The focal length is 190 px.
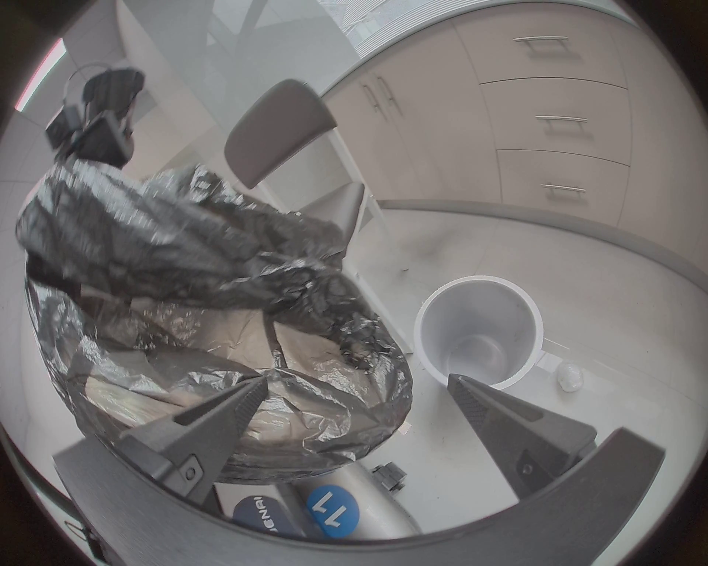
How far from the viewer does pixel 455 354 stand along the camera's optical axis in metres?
0.49

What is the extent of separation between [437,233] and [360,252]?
0.43 metres

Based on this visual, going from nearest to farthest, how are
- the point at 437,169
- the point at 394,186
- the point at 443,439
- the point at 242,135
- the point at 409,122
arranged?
the point at 443,439 < the point at 242,135 < the point at 409,122 < the point at 437,169 < the point at 394,186

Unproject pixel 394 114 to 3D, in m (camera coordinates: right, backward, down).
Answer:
(0.162, -0.603, -0.674)

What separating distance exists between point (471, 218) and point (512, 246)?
271mm

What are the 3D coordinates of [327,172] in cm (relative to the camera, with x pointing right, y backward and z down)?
(-15.2, -97.2, -61.6)

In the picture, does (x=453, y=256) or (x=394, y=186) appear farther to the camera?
(x=394, y=186)

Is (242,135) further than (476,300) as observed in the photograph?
Yes

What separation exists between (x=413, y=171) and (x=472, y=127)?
0.35m

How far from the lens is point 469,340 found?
0.48 metres

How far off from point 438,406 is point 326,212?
1.884 ft

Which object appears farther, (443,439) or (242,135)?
(242,135)

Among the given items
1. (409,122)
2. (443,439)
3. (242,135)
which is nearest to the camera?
(443,439)

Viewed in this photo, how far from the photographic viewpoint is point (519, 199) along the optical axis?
1.759ft

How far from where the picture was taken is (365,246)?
1.10 m

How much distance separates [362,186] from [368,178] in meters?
0.62

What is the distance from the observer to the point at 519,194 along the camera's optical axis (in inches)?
20.47

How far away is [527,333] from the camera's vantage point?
27.1 cm

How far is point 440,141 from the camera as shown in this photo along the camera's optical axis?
1.930 ft

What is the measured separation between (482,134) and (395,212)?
29.00 inches

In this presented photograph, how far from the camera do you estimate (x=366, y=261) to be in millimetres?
1005

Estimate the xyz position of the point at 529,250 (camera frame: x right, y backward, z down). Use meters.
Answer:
(0.653, -0.551, -0.121)

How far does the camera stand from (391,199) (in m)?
1.05
